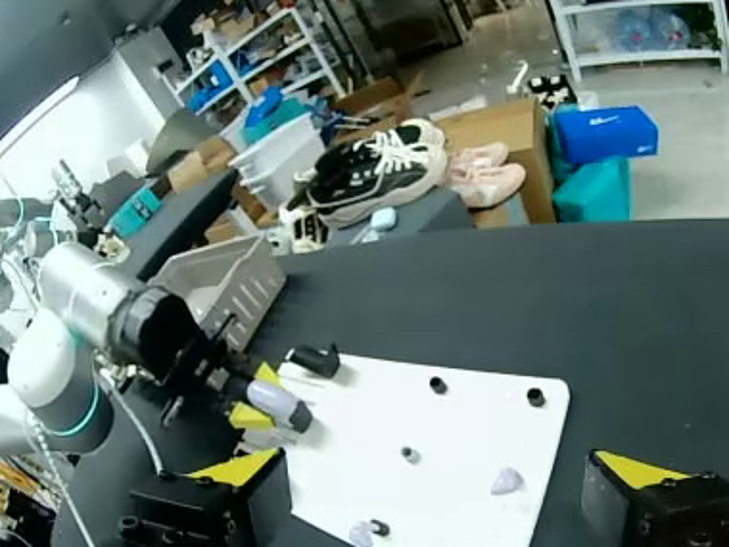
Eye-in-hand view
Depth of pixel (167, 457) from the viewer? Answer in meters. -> 0.45
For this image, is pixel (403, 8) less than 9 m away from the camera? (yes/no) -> Yes
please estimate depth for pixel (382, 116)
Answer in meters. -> 2.69
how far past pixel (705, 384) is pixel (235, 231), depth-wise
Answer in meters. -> 1.47
